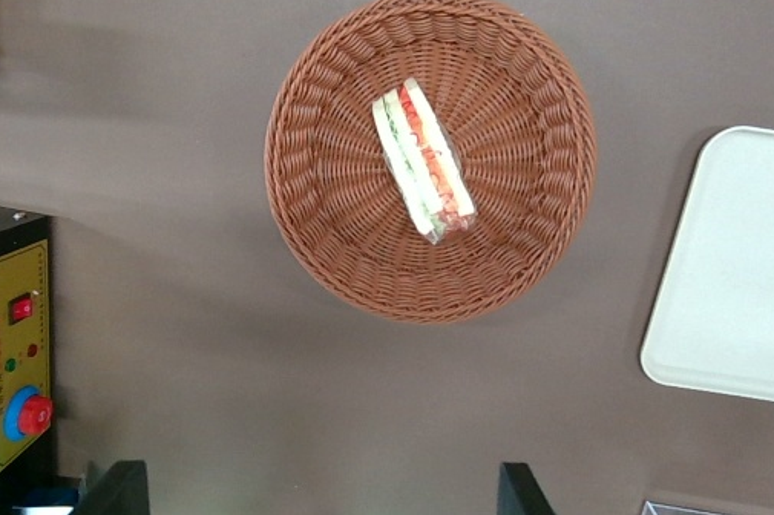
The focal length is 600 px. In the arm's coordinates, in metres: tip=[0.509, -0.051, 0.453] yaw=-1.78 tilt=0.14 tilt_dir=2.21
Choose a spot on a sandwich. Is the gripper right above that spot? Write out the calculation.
Sandwich: at (422, 160)
Spot straight below the gripper: (399, 212)
Gap right in the picture ≈ 0.023 m
Gap up in the picture ≈ 0.057 m
Picture right, in the arm's axes = (cos(yaw), sin(yaw)) = (cos(-1.78), sin(-1.78)) = (-0.208, -0.978)
Picture up, in the arm's axes = (-sin(yaw), cos(yaw)) = (0.978, -0.208)
Move = gap right * picture right + gap up * picture up = 0.023 * (-0.208, -0.978) + 0.057 * (0.978, -0.208) = (0.051, -0.034) m
New position = tip + move = (0.509, -0.051) + (0.051, -0.034) = (0.560, -0.085) m
Length of the move = sqrt(0.051^2 + (-0.034)^2) = 0.061 m
Lined up (within 0.02 m)? 0.061 >= 0.02, so no
